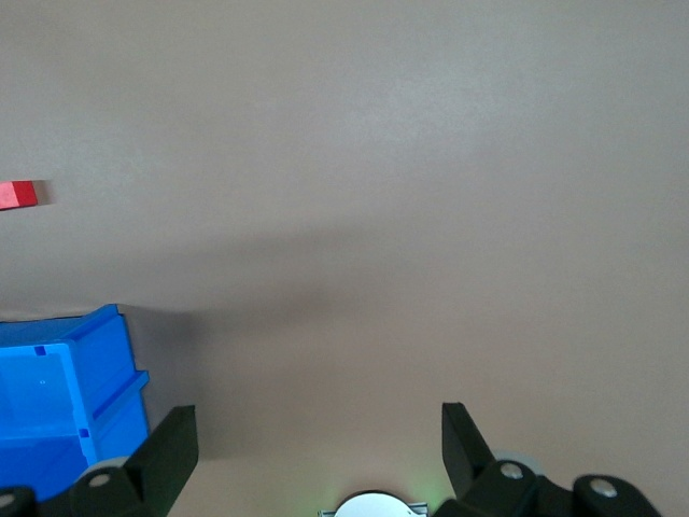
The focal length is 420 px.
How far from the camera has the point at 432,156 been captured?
1.871 feet

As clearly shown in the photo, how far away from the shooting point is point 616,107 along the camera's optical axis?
21.46 inches

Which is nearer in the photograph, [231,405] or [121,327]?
[121,327]

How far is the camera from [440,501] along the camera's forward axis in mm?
696

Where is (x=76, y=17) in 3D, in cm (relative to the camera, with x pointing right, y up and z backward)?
(-36.0, 32.3, -55.0)

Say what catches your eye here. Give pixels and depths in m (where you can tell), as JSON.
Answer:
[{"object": "red cube", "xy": [17, 194], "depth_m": 0.567}, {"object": "bin", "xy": [65, 400]}]

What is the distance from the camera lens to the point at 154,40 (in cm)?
55.1

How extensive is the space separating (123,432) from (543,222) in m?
0.677

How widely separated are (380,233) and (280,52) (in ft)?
0.909

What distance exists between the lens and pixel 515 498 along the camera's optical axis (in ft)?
0.309

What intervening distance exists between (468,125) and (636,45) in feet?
0.749

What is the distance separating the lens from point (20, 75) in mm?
570

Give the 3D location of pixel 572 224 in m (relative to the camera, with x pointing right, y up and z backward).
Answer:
(0.316, 0.050, -0.582)

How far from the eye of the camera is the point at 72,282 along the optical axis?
635 mm

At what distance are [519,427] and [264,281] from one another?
18.19 inches

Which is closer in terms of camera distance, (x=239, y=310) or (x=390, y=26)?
(x=390, y=26)

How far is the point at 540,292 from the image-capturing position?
606 millimetres

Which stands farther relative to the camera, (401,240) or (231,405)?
(231,405)
